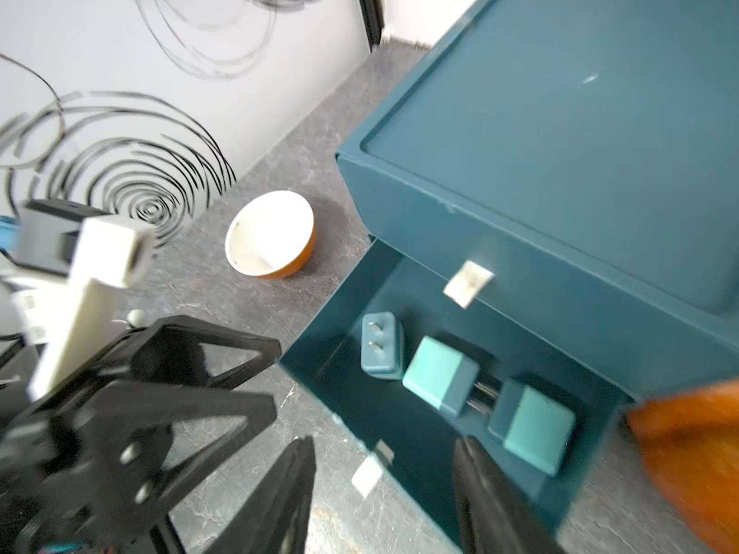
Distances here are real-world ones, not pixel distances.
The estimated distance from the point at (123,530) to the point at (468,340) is 22.7 centimeters.
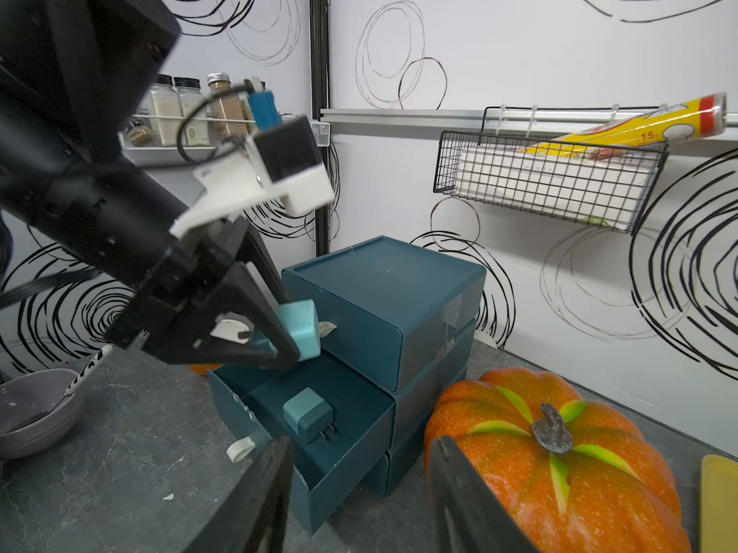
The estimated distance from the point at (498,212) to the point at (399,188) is 25.2 centimeters.
